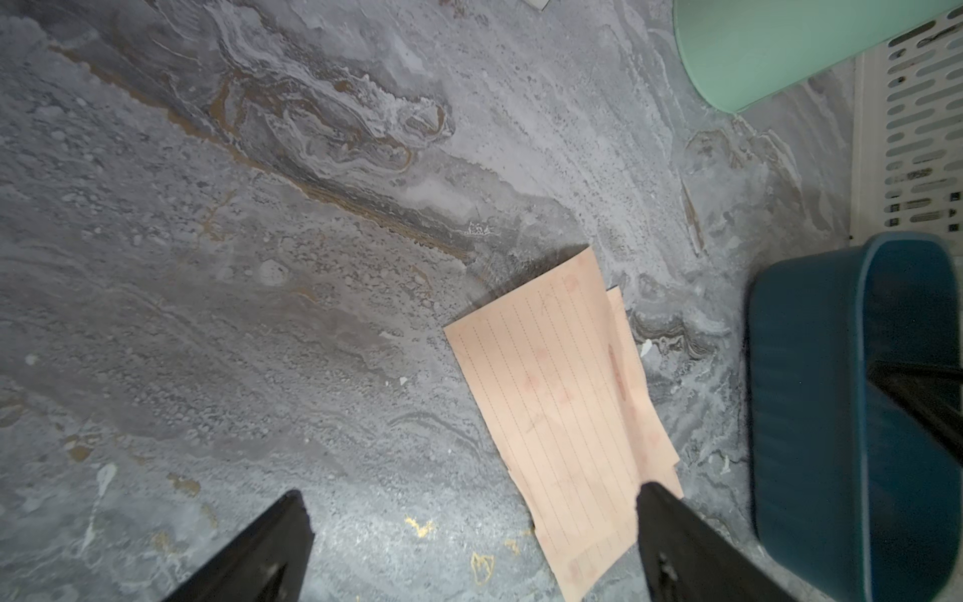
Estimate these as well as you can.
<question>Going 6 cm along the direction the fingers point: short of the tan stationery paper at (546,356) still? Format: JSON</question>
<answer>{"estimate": true}</answer>
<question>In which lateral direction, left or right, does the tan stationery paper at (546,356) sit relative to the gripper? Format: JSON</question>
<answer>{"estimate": "right"}</answer>
